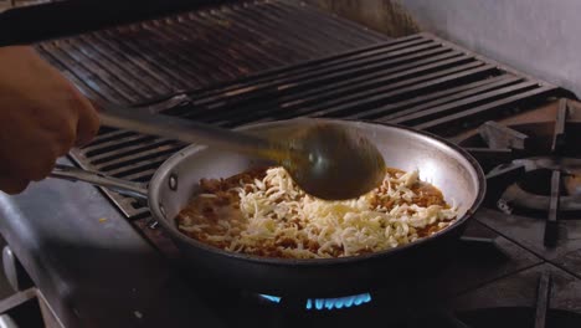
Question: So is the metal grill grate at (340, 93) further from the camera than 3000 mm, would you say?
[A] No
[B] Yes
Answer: A

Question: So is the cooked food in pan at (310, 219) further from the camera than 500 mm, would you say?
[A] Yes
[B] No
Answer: A

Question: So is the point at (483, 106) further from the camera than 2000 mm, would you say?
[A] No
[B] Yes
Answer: A

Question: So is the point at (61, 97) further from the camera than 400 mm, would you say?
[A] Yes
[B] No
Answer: A

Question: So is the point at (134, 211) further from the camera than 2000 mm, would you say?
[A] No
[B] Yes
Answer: A

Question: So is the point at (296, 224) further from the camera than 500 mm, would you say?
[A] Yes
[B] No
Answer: A

